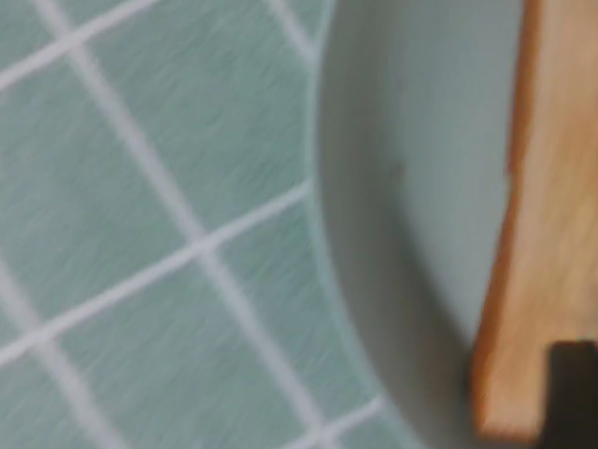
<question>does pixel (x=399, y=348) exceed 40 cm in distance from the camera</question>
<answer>Nope</answer>
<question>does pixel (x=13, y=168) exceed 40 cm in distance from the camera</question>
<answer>Nope</answer>
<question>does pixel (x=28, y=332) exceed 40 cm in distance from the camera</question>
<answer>Nope</answer>
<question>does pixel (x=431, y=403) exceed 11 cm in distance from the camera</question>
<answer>Yep</answer>
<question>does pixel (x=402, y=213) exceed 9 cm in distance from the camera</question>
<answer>Yep</answer>
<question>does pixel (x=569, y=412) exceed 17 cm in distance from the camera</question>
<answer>Nope</answer>
